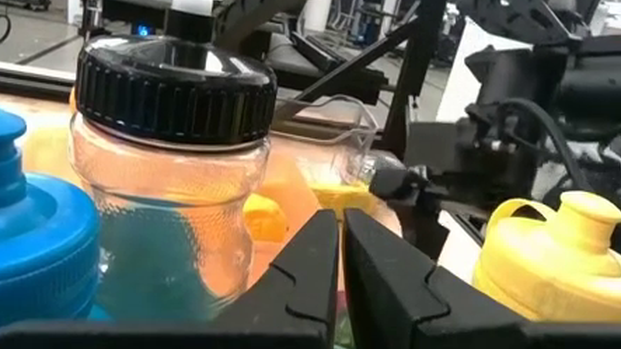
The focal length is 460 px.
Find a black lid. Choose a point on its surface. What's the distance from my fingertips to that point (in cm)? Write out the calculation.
Where the fingertips would meet: at (341, 225), depth ≈ 11.0 cm
Black lid: at (166, 90), depth ≈ 13.1 cm
Ahead = object depth − fingertip depth = 13.1 − 11.0 = 2.1 cm
Right of the fingertips ≈ -4.9 cm
Down from the fingertips ≈ -3.5 cm
Total distance = √(ahead² + right² + down²) = √(2.1² + (-4.9)² + (-3.5)²) = 6.4 cm
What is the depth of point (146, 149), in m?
0.140
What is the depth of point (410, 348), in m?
0.063
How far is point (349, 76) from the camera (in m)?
0.798
